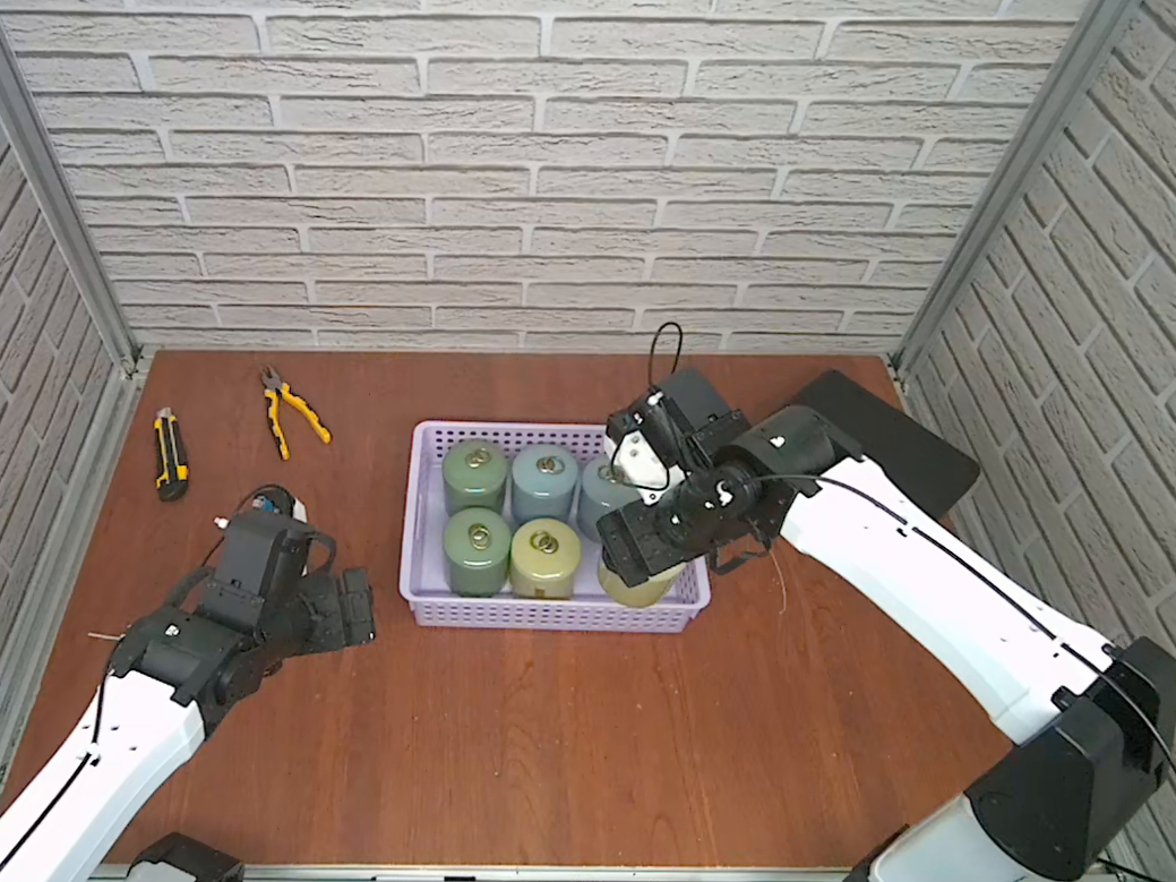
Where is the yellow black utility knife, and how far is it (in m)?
(172, 477), 1.068 m
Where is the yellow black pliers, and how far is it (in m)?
(276, 390), 1.163 m
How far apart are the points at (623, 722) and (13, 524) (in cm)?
74.4
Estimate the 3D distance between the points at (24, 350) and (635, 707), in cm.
83.4
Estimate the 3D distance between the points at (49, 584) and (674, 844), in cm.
80.1
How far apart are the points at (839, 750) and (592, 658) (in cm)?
27.3
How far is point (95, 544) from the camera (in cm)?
102.3
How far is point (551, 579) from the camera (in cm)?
91.0
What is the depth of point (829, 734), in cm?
88.4
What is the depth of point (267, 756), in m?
0.860
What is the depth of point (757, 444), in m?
0.555
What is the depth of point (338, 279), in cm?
116.7
